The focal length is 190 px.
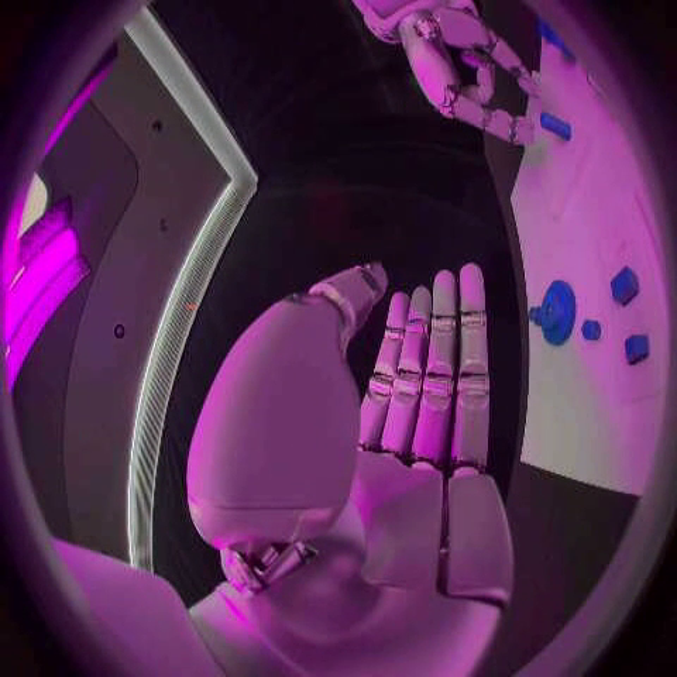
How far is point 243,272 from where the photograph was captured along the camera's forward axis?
0.858 m

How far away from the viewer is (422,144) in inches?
24.79

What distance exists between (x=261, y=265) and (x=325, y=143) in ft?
2.012

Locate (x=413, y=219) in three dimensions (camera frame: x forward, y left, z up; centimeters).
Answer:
(57.0, -24.3, 31.9)

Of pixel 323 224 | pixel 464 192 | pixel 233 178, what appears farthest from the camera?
pixel 233 178

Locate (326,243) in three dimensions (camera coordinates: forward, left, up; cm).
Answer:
(69.2, 5.4, 28.8)

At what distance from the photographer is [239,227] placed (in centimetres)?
99.9

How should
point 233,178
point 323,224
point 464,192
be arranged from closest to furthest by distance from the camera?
point 464,192 → point 323,224 → point 233,178

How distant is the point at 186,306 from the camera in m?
0.923

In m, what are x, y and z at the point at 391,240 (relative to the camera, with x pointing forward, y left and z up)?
(0.586, -0.165, 0.257)

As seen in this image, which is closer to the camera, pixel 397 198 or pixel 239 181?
pixel 397 198

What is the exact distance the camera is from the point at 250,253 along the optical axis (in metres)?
0.875

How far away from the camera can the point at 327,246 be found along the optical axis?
26.98 inches

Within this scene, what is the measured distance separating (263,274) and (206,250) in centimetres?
54.4

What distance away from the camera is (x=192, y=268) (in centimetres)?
92.3

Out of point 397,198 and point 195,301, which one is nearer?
point 397,198

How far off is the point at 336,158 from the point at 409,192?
1.475ft

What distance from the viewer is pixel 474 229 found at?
48.0cm

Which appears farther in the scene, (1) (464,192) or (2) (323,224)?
(2) (323,224)

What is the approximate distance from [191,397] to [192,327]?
1.101 feet

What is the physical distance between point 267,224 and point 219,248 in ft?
1.312

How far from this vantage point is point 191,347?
2.963 feet

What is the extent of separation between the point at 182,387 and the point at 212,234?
750 millimetres
